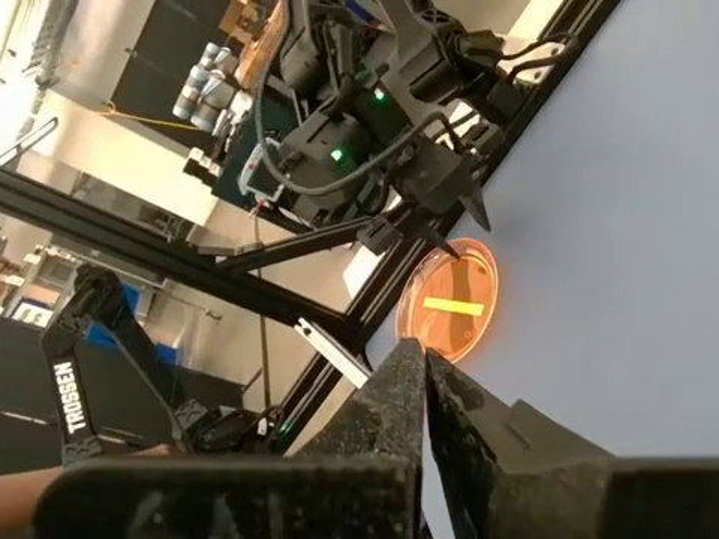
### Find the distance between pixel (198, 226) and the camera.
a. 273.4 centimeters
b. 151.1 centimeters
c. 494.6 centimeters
c

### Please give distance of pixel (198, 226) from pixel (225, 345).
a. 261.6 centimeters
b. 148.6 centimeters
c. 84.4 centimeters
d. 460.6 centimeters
b

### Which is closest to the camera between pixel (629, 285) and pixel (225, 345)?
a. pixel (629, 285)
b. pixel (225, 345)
a

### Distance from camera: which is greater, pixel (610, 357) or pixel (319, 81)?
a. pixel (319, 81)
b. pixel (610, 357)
a

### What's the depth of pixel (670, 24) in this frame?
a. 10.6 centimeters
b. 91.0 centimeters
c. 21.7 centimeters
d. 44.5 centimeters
d

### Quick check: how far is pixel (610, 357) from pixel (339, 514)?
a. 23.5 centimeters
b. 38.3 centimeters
b

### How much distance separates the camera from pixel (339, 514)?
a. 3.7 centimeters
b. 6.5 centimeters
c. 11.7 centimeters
a

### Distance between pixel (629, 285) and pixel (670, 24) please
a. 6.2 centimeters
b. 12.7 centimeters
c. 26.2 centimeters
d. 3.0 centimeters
c

